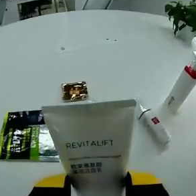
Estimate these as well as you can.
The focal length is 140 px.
[request] How far is the white REVITALIFT tube at <93, 148> to the potted plant at <192, 15>, in inches? Roughly is fine. Just the number.
[reply] 39
[request] How far is the small white bottle at <154, 126> away from the small gold box at <74, 90>, in inches? Roughly is fine. Just the number.
[reply] 8
[request] Quick one: the small gold box at <74, 90> or the surface at <91, 181>, which is farther out from the camera?
[reply] small gold box at <74, 90>
